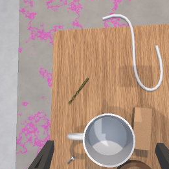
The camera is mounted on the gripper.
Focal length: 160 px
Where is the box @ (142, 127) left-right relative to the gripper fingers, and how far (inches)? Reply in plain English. Just about 3.7 inches right.
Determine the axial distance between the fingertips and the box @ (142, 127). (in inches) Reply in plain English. That'd be 7.3 inches.
